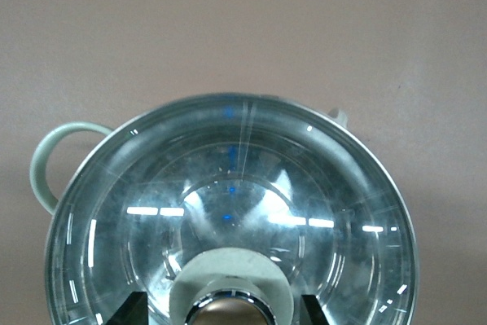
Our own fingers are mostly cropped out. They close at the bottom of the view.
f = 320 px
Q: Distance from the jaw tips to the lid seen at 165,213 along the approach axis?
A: 10.2 cm along the approach axis.
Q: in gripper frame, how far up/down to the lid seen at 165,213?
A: It's 3.9 cm up in the gripper's frame.
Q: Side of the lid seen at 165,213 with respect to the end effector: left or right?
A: left
